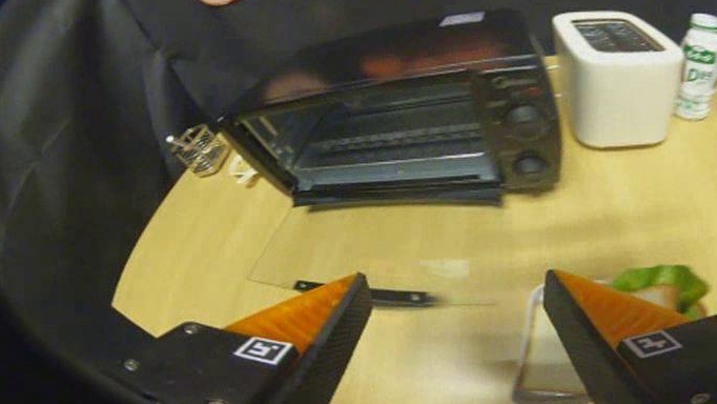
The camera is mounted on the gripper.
**Question:** please estimate depth for the bottle at (700, 66)
[cm]
**Answer:** 24.2 centimeters.

**Question:** please estimate depth for the round wooden worktop at (698, 190)
[cm]
**Answer:** 25.7 centimeters.

**Question:** please estimate depth for the point at (381, 245)
[cm]
**Answer:** 42.9 centimeters.

**Question:** please estimate depth for the point at (526, 208)
[cm]
**Answer:** 36.4 centimeters.

**Question:** please estimate depth for the point at (368, 367)
[cm]
**Answer:** 32.9 centimeters.

